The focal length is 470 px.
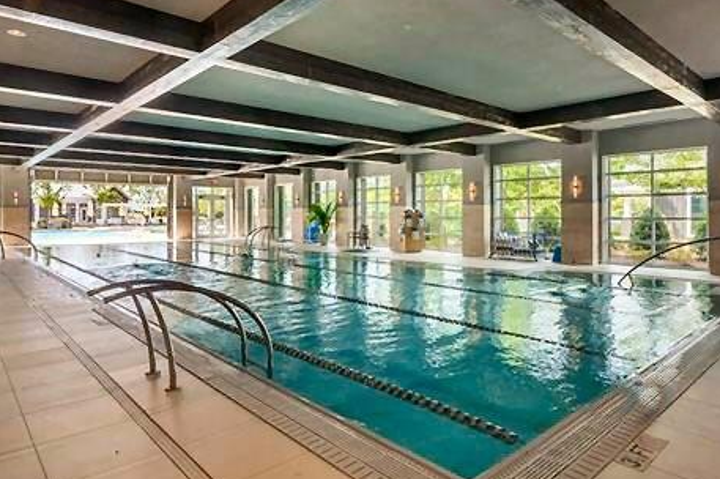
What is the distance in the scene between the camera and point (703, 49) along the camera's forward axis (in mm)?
4832

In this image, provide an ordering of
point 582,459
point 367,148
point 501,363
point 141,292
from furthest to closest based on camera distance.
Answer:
point 367,148, point 501,363, point 141,292, point 582,459

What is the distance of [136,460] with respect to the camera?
2258mm

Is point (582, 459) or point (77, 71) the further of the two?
point (77, 71)

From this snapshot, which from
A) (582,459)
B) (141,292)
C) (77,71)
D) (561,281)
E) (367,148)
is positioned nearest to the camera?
(582,459)

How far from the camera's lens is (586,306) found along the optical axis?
5869 mm

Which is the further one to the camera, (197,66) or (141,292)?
(197,66)

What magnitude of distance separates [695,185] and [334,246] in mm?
10947

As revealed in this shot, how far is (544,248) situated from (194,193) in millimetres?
16061

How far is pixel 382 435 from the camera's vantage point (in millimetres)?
2668

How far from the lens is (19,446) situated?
2.46m

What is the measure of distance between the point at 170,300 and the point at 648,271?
8.40 metres

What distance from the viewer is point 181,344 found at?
4.20 metres

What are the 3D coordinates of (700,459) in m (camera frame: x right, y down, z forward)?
(1.58, 1.01, 2.06)

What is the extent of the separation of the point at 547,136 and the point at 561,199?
191 cm

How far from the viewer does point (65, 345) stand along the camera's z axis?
4.25 meters

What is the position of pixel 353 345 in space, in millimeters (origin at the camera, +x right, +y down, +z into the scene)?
(-41, 1020, 4577)

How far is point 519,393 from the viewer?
3289 millimetres

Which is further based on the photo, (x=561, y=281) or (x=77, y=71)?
(x=561, y=281)

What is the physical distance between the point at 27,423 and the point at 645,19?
5.60 meters

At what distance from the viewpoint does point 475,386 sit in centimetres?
344

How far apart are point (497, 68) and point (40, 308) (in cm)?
630

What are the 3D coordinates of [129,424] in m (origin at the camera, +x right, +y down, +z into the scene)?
(-1.21, 0.98, 2.64)
